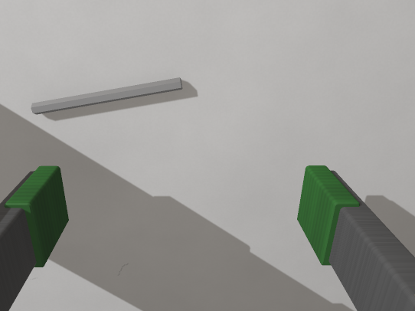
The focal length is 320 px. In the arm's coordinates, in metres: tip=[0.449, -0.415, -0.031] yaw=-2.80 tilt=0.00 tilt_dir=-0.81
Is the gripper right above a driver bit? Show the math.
Driver bit: at (107, 95)
Where the gripper would land: (183, 164)
Error right in the image ≈ -0.031 m
Error up in the image ≈ 0.034 m
Image right, in the arm's axes = (cos(yaw), sin(yaw)) = (cos(-2.80), sin(-2.80)) = (-0.942, -0.335)
Image up, in the arm's axes = (-sin(yaw), cos(yaw)) = (0.335, -0.942)
Move = error right · image right + error up · image up = -0.031 · (-0.942, -0.335) + 0.034 · (0.335, -0.942) = (0.041, -0.022) m
Goal = tip + move = (0.449, -0.415) + (0.041, -0.022) = (0.490, -0.437) m
Length of the move = √(0.041² + (-0.022)²) = 0.047 m
Lined up (within 0.02 m)? 0.047 ≥ 0.02, so no
